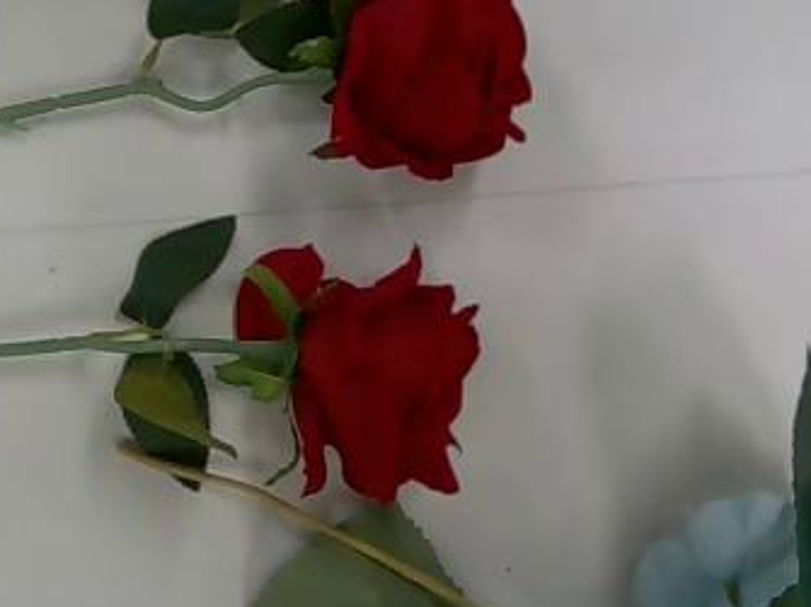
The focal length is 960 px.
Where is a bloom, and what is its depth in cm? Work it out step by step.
Position in the image: (388, 376)
Opposite edges: (294, 383), (478, 353)
Apparent span = √((478 − 294)² + (383 − 353)²) = 186 px
Real span ≈ 6.2 cm
Depth = focal length × real span / apparent span = 960 × 6.2 / 186 = 32.0 cm
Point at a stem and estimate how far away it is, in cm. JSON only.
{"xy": [144, 85], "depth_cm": 39.0}
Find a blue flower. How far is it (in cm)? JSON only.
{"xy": [727, 564], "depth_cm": 33.8}
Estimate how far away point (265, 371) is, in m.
0.355
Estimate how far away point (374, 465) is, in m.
0.310
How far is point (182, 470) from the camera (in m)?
0.358
